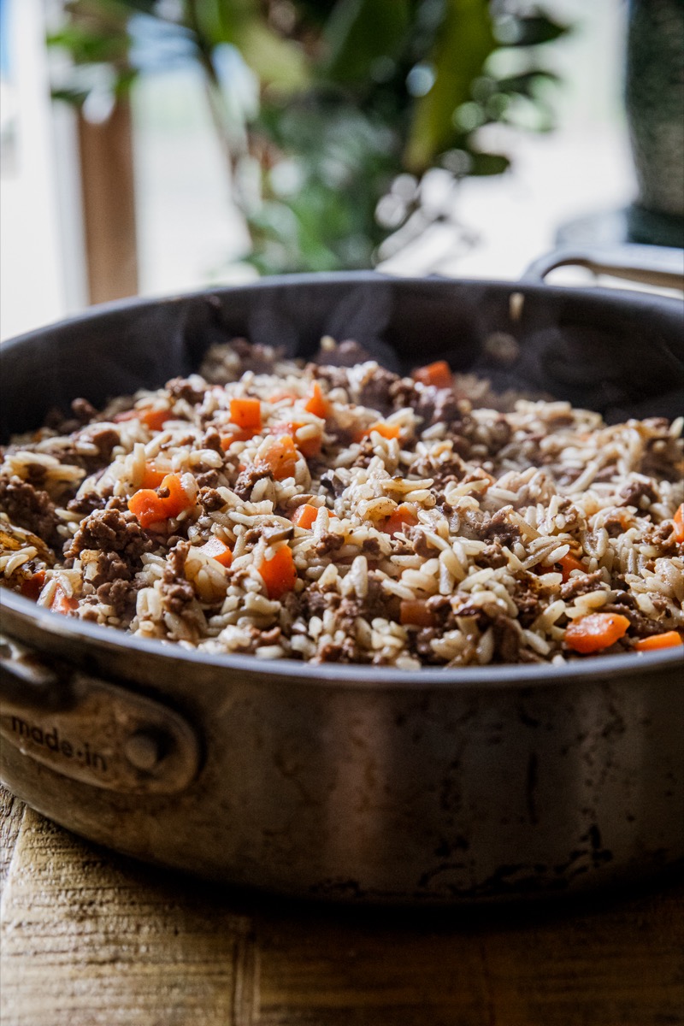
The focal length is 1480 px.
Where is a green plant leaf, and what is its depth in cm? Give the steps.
Location: (530, 30)
Endpoints: (500, 32), (569, 29)
Size in the image = sqrt((569 - 500)^2 + (32 - 29)^2) = 69 px
Physical size ≈ 6.0 cm
Distance = focal length * physical size / size in the image = 1480 * 6.0 / 69 = 128.7 cm
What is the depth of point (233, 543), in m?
0.73
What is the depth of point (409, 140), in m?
1.30
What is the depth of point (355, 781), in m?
0.62
